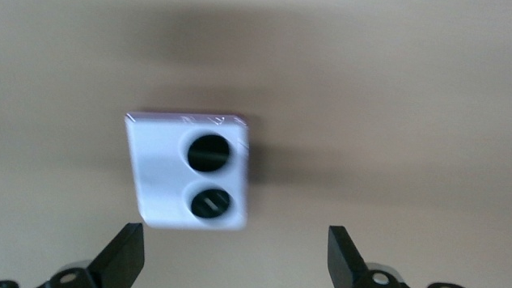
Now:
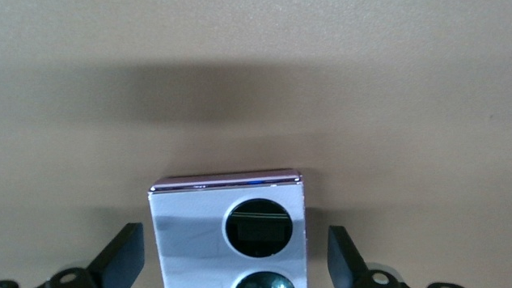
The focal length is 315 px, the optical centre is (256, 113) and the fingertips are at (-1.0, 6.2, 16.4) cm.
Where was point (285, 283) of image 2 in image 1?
[228, 196]
